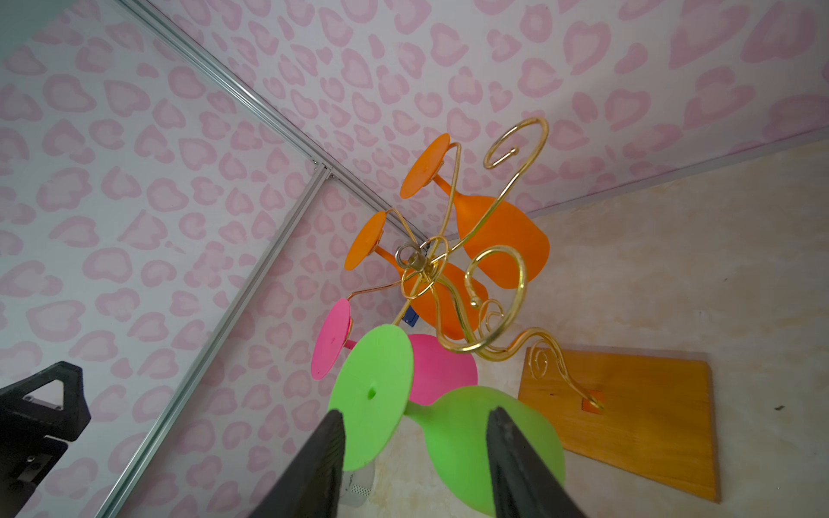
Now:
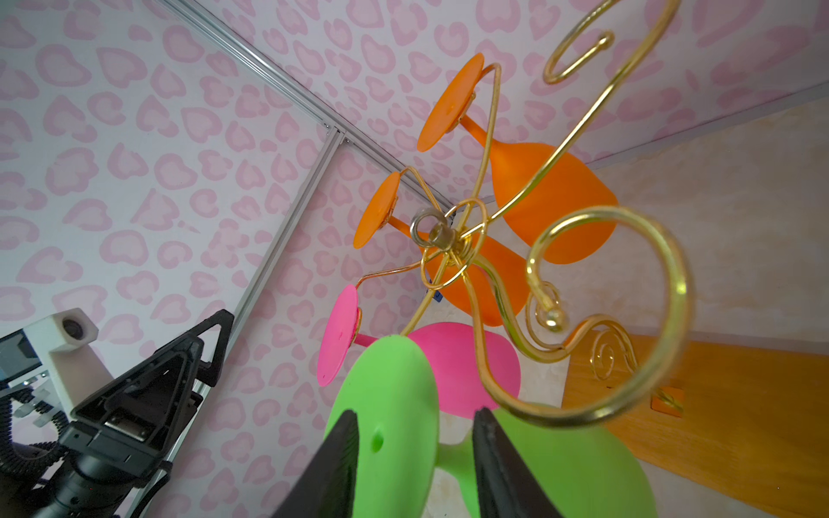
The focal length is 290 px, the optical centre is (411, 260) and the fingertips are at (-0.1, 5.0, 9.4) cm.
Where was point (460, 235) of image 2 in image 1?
[430, 261]
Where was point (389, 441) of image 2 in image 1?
[380, 393]
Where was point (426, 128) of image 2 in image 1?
[407, 181]
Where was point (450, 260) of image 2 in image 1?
[423, 279]
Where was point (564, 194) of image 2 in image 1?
[508, 235]
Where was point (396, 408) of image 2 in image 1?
[386, 368]
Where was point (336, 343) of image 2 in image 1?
[328, 350]
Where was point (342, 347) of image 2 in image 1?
[333, 353]
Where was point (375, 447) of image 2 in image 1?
[370, 396]
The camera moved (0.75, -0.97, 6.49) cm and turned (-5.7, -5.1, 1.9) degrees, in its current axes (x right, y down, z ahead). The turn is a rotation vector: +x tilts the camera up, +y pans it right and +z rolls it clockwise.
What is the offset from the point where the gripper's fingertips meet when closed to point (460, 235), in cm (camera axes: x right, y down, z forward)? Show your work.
Same point in image 1: (430, 261)
Lens distortion: small
Corrected for the turn = (430, 261) rotated by (5.7, 5.1, -1.9) degrees = (456, 231)
Parallax in x = 456 − 460 = -4 px, too small to triangulate
Depth ≈ 16.8 cm
Right of the camera = (x − centre x) × depth ÷ focal length = (460 − 411) × 16.8 ÷ 290 = 2.8 cm
Down from the camera = (y − centre y) × depth ÷ focal length = (235 − 260) × 16.8 ÷ 290 = -1.4 cm
Offset = (right, down, depth) − fingertips = (2.8, -1.4, 16.8) − (-0.1, 5.0, 9.4) = (2.9, -6.4, 7.4) cm
If I closed now, would that point be between the fingertips? no
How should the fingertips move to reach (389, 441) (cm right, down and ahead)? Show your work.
Same point in image 1: (380, 393)
Lens distortion: small
Corrected for the turn = (380, 393) rotated by (5.7, 5.1, -1.9) degrees = (410, 359)
Parallax in y = 359 − 441 = -82 px
Pixels from centre = 359 − 260 = 99 px
Depth = (focal length × move down − pixels from centre × move ahead) ÷ parallax = (290 × (-0.97) − 99 × 6.49) ÷ (-82) = (-281.3 − 642.51) ÷ (-82) = -923.81 ÷ (-82) = 11.3 cm
Right of the camera ≈ -0.9 cm
Down from the camera ≈ 6.6 cm
Offset = (right, down, depth) − fingertips = (-0.9, 6.6, 11.3) − (-0.1, 5.0, 9.4) = (-0.8, 1.6, 1.9) cm
If I closed now, would that point be between the fingertips? no
